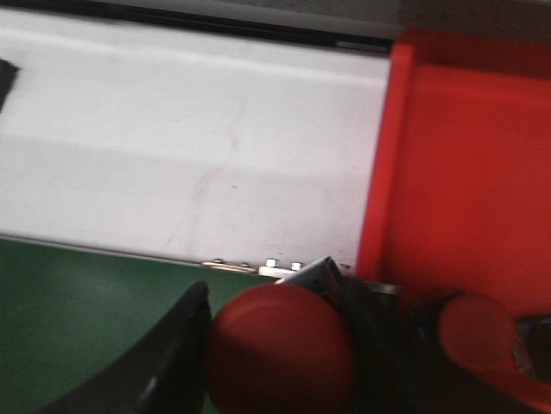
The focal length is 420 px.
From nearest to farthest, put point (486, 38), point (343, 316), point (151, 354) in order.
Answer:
1. point (151, 354)
2. point (343, 316)
3. point (486, 38)

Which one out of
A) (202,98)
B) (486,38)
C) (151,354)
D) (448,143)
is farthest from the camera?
(202,98)

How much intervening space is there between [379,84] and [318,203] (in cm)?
10.4

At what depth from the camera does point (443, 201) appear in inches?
11.84

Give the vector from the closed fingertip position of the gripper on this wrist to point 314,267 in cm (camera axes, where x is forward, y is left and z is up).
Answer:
(-0.3, -0.8, 1.3)

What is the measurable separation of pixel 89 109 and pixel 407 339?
319 millimetres

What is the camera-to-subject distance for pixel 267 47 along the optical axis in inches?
13.26

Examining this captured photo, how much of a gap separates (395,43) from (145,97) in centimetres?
19.2

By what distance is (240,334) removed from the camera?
0.296ft

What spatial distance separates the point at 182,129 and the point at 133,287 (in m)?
0.14

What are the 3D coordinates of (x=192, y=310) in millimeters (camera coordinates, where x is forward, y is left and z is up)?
(95, 18, -25)

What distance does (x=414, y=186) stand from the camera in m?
0.30

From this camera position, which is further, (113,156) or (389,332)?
(113,156)

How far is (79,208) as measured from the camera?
1.031 ft

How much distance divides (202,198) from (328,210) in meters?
0.09

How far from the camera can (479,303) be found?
21.8 cm

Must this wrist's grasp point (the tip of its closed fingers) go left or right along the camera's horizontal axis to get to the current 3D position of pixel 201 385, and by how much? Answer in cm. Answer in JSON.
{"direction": "left", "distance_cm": 2.0}

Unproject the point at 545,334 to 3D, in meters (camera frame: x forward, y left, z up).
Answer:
(0.245, -0.156, -0.078)

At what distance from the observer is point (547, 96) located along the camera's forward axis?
1.025ft

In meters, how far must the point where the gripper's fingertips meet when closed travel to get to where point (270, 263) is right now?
0.18

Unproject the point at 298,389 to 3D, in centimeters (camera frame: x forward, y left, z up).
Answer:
(8.7, -0.5, -3.9)

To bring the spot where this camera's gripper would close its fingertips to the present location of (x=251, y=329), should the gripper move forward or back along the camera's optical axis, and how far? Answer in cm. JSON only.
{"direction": "back", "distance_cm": 2.6}

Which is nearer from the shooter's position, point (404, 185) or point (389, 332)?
point (389, 332)

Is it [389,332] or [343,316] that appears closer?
[389,332]

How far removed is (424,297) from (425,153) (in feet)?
0.34

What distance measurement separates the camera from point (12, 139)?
1.087ft

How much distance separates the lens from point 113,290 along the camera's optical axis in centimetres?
23.4
